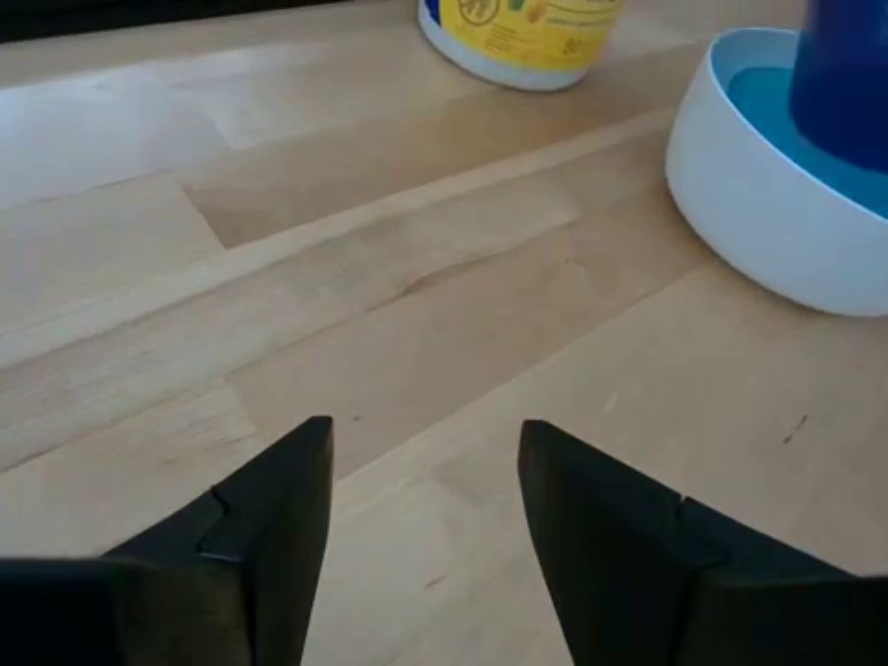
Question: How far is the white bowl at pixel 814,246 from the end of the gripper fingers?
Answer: Something like 21.0 cm.

